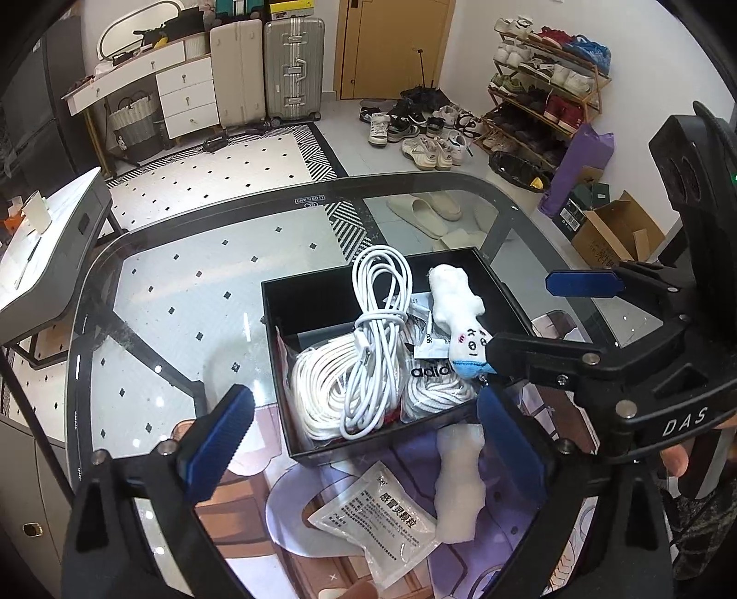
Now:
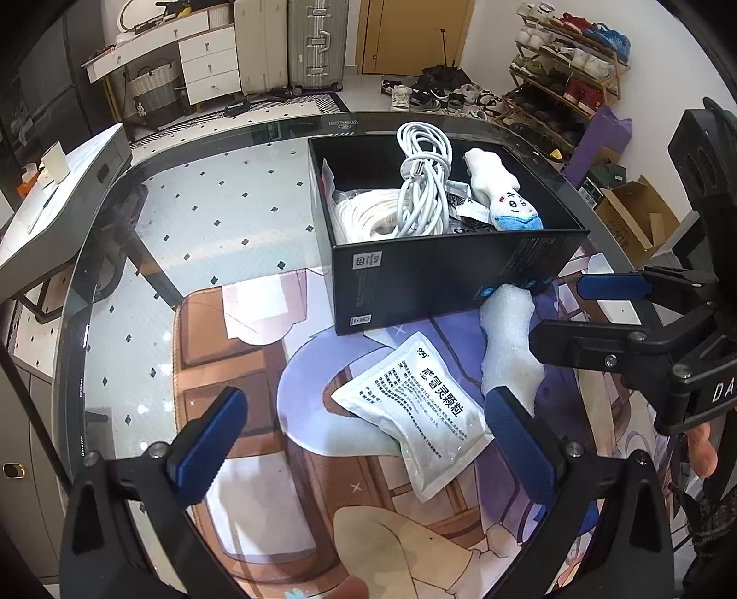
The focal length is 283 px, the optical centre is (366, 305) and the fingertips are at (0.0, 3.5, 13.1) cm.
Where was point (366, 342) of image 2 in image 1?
[333, 472]
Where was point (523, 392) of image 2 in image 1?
[466, 514]
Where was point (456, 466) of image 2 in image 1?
[410, 563]
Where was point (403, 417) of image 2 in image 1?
[364, 535]
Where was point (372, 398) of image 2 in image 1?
[339, 522]
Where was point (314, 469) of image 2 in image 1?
[300, 566]
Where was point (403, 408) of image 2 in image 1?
[365, 528]
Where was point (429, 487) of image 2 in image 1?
[388, 579]
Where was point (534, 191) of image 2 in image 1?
[499, 311]
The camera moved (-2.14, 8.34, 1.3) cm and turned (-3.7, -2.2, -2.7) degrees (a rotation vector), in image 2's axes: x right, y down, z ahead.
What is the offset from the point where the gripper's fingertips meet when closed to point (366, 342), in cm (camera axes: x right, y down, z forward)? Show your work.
Same point in image 1: (333, 472)
Lens distortion: too large to triangulate
Depth ≈ 16.9 cm
Right of the camera = (x − centre x) × depth / focal length = (366 − 366) × 16.9 / 283 = 0.0 cm
Down from the camera = (y − centre y) × depth / focal length = (342 − 305) × 16.9 / 283 = 2.2 cm
Offset = (right, down, depth) − fingertips = (0.0, 2.2, 16.9) − (0.0, 3.5, 13.1) = (0.0, -1.3, 3.8) cm
Between the fingers? no
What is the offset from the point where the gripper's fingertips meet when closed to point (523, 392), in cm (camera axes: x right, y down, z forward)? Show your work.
Same point in image 1: (466, 514)
Lens distortion: too large to triangulate
Depth ≈ 13.3 cm
Right of the camera ≈ 8.6 cm
Down from the camera ≈ 4.7 cm
Offset = (right, down, depth) − fingertips = (8.6, 4.7, 13.3) − (0.0, 3.5, 13.1) = (8.6, 1.2, 0.2) cm
Between the fingers? no
